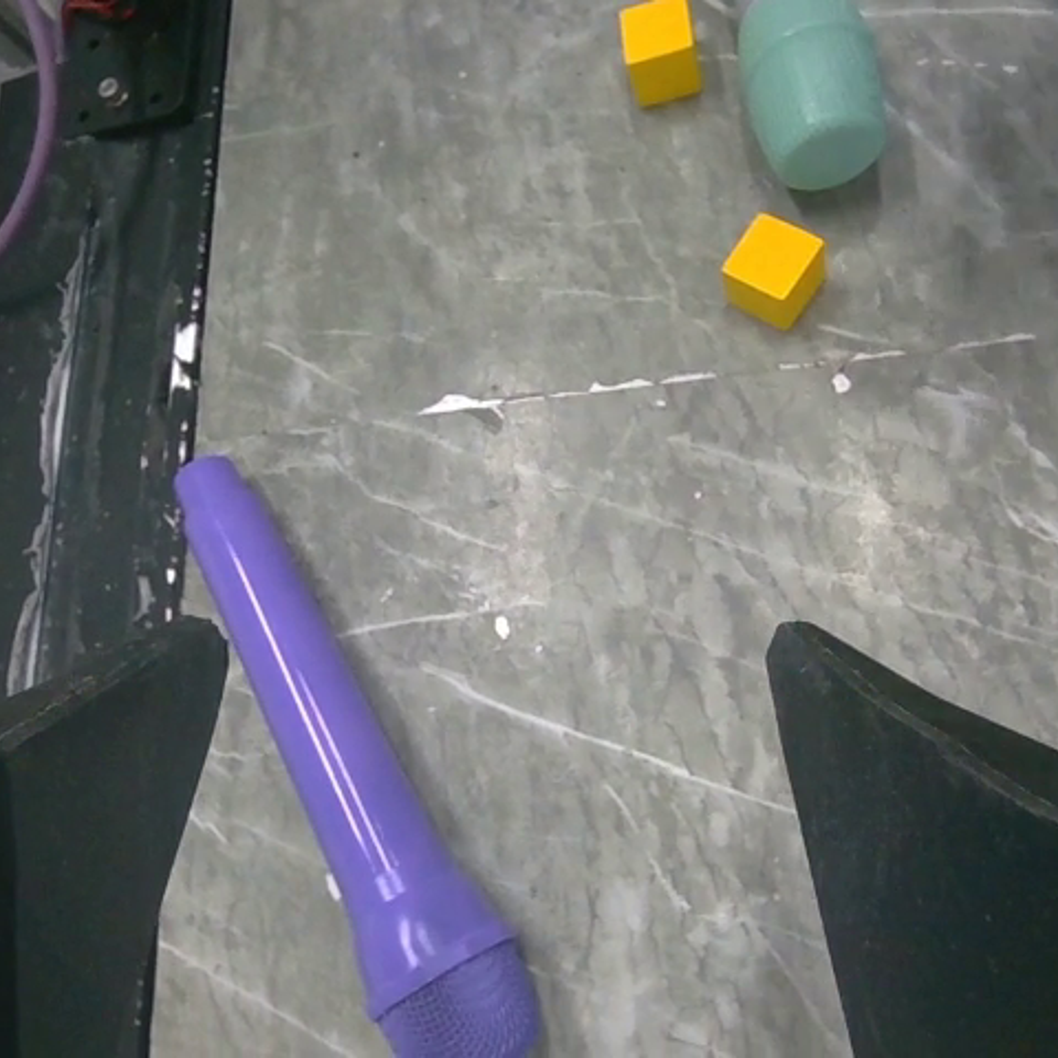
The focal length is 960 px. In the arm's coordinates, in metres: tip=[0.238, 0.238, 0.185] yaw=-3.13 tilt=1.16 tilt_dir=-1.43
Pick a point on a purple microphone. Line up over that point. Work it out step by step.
Purple microphone: at (450, 1001)
Going straight down, the gripper lands at: (666, 720)
Gap right in the image ≈ -0.057 m
Gap up in the image ≈ -0.080 m
Image right, in the arm's axes = (cos(yaw), sin(yaw)) = (cos(-3.13), sin(-3.13)) = (-1.000, -0.012)
Image up, in the arm's axes = (-sin(yaw), cos(yaw)) = (0.012, -1.000)
Move = gap right × image right + gap up × image up = -0.057 × (-1.000, -0.012) + (-0.080) × (0.012, -1.000) = (0.056, 0.081) m
Goal = tip + move = (0.238, 0.238) + (0.056, 0.081) = (0.294, 0.319) m
Distance to move = √(0.056² + 0.081²) = 0.098 m
Lined up to begin with (within 0.02 m)? 0.098 ≥ 0.02, so no
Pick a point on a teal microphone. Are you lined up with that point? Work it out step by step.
Teal microphone: at (807, 49)
Going straight down, the gripper lands at: (666, 720)
Gap right in the image ≈ 0.062 m
Gap up in the image ≈ 0.209 m
Image right, in the arm's axes = (cos(yaw), sin(yaw)) = (cos(-3.13), sin(-3.13)) = (-1.000, -0.012)
Image up, in the arm's axes = (-sin(yaw), cos(yaw)) = (0.012, -1.000)
Move = gap right × image right + gap up × image up = 0.062 × (-1.000, -0.012) + 0.209 × (0.012, -1.000) = (-0.059, -0.210) m
Goal = tip + move = (0.238, 0.238) + (-0.059, -0.210) = (0.179, 0.028) m
Distance to move = √((-0.059)² + (-0.210)²) = 0.218 m
Lined up (within 0.02 m)? 0.218 ≥ 0.02, so no
